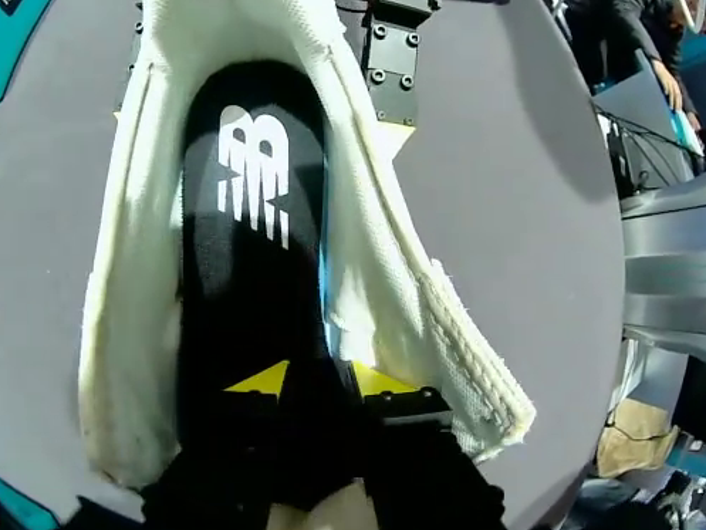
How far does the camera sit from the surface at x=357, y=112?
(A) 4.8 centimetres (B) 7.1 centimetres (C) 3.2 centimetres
B
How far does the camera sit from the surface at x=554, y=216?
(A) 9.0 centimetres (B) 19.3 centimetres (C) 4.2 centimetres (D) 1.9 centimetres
B
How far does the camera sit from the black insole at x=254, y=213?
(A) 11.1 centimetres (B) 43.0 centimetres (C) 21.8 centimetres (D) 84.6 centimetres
A
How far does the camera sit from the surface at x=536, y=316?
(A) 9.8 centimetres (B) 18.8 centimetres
B
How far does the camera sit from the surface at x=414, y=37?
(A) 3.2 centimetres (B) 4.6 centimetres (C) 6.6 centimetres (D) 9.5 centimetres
D
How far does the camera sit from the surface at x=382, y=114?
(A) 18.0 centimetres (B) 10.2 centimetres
B
